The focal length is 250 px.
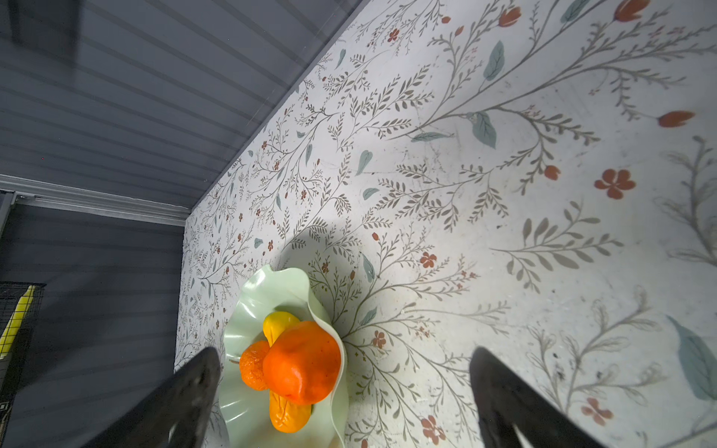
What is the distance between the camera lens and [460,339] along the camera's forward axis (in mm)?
197

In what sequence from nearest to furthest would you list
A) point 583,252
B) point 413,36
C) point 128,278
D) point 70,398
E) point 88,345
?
point 583,252, point 413,36, point 70,398, point 88,345, point 128,278

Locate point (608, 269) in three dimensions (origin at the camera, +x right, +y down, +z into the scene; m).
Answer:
(0.155, 0.028, 0.148)

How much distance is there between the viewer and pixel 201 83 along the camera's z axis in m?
0.46

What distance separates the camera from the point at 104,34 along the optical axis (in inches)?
14.36

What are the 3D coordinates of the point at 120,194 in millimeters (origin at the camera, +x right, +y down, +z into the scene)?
(-646, -64, 721)

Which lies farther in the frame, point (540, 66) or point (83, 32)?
point (83, 32)

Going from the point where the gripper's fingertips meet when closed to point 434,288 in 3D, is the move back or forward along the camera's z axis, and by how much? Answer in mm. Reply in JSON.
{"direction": "forward", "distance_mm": 124}

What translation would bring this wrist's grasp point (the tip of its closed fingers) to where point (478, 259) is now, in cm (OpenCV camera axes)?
(10.5, -2.0, 10.3)

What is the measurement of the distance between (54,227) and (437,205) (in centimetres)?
91.7

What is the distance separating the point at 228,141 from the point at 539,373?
65.7cm

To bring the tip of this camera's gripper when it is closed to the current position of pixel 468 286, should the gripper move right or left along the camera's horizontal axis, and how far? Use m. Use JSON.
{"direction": "right", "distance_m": 0.098}

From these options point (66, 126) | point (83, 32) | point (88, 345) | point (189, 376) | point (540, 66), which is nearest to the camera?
point (189, 376)

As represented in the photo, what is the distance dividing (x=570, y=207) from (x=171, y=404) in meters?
0.22

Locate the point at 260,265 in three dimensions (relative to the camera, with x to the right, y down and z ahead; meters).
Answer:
(-0.149, 0.076, 0.436)

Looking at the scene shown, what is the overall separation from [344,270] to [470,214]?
0.15m

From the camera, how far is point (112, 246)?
2.314 ft

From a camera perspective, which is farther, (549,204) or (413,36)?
(413,36)

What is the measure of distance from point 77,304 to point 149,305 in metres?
0.14

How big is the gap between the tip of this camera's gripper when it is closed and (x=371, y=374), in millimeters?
182

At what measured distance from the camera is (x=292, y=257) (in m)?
0.37

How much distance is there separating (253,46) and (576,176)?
462 millimetres

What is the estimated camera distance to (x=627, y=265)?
143mm

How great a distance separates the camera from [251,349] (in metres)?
0.31

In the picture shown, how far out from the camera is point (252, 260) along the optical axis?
0.46m

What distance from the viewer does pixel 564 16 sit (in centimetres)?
18.2

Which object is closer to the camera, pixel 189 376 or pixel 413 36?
pixel 189 376
